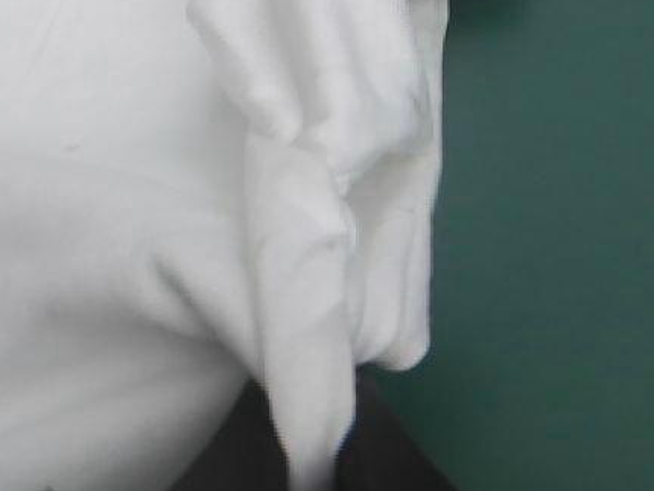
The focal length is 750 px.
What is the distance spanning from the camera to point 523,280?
255 millimetres

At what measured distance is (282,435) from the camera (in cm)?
9.4

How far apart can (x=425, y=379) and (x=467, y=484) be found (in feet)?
0.118

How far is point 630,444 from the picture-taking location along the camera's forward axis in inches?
9.87

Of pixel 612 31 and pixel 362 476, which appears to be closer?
pixel 362 476

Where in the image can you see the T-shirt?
(46, 216)

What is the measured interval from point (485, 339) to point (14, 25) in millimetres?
187

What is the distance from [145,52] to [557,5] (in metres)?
0.140

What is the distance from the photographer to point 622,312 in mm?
253

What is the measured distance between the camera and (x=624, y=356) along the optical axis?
252 millimetres

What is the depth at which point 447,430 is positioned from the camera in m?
0.254

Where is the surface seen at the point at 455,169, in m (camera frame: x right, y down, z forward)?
(0.044, -0.026, 0.257)

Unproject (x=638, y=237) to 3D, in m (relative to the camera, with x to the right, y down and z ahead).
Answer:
(0.102, -0.003, 0.253)

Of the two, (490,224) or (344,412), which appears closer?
(344,412)

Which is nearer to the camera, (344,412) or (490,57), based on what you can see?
(344,412)

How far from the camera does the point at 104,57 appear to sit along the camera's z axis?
0.239 metres

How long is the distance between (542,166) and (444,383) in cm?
8.0

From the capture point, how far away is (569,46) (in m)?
0.256
